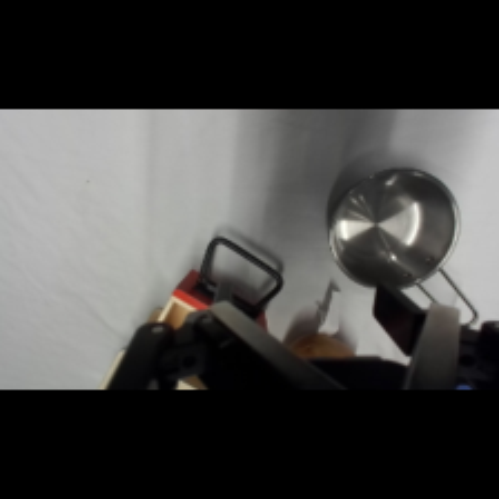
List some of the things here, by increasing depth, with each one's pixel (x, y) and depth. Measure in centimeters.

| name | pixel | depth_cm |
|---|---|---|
| brown round object | [315, 346] | 32.6 |
| stainless steel pot | [399, 228] | 33.7 |

